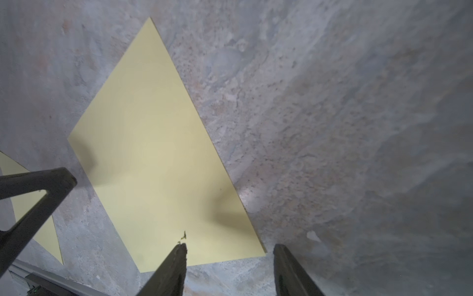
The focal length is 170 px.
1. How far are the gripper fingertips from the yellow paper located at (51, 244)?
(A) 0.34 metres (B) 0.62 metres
A
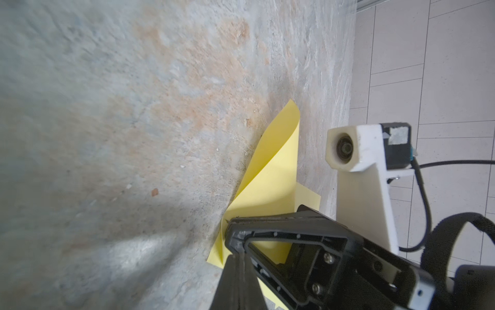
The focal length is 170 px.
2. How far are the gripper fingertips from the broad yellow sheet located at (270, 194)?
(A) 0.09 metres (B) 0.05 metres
B
